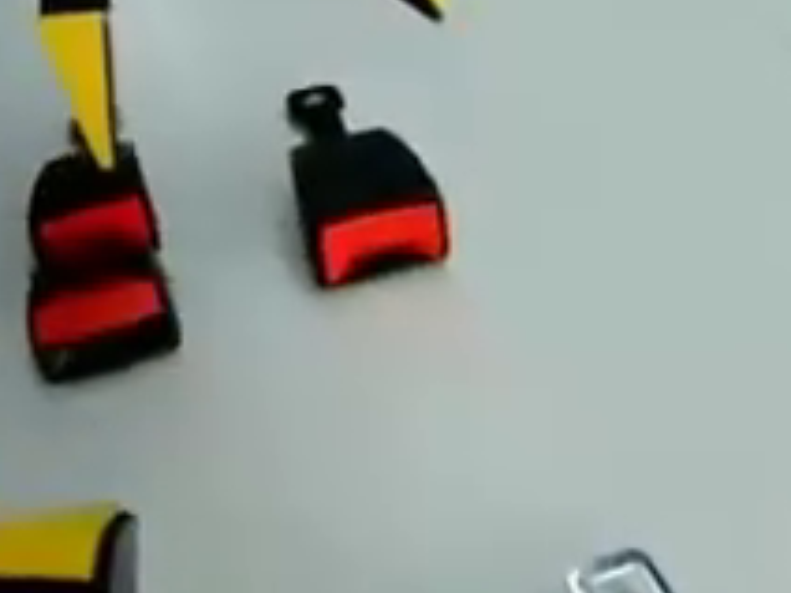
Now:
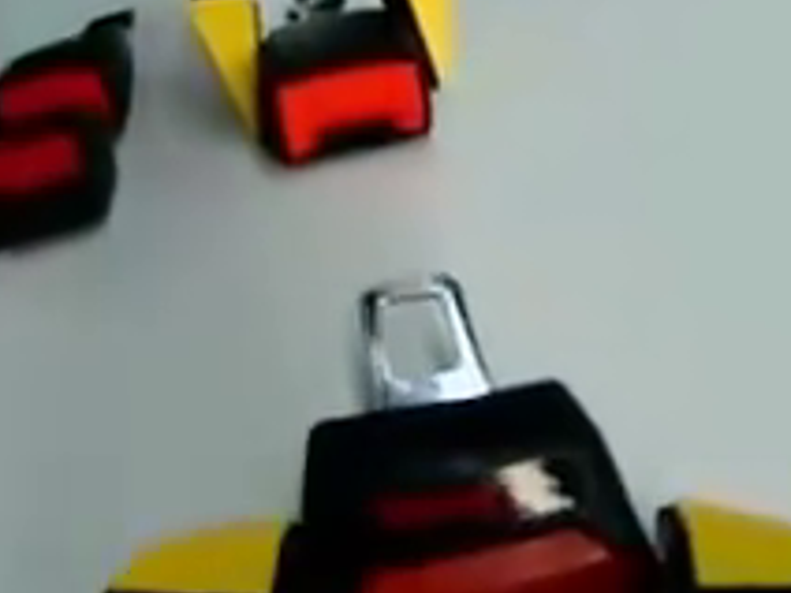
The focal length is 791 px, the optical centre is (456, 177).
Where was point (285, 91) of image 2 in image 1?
[328, 228]
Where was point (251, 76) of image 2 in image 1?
[292, 209]
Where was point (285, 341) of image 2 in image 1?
[384, 457]
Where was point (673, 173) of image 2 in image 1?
[653, 283]
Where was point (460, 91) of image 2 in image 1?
[459, 208]
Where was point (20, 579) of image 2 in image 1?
out of view
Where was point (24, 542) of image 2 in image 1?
out of view
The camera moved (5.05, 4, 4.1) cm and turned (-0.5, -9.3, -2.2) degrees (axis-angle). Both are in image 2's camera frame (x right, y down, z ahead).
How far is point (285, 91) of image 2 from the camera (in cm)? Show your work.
Same point in image 1: (328, 228)
Lens distortion: small
Corrected for the turn = (328, 228) rotated by (0.5, 9.3, 2.2) degrees = (456, 218)
Shift in x = 456 - 285 = 171 px
Pixels from centre = 456 - 456 = 0 px
Depth = (focal length · move right - pixels from centre · move ahead) / shift = (791 · 5.05 - 0 · 4.1) / 171 = (3994.55 - 0) / 171 = 3994.55 / 171 = 23.4 cm
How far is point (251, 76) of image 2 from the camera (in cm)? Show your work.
Same point in image 1: (292, 209)
Lens distortion: small
Corrected for the turn = (292, 209) rotated by (0.5, 9.3, 2.2) degrees = (422, 198)
Shift in x = 422 - 251 = 171 px
Pixels from centre = 422 - 456 = -34 px
Depth = (focal length · move right - pixels from centre · move ahead) / shift = (791 · 5.05 - (-34) · 4.1) / 171 = (3994.55 - (-139.4)) / 171 = 4133.95 / 171 = 24.2 cm
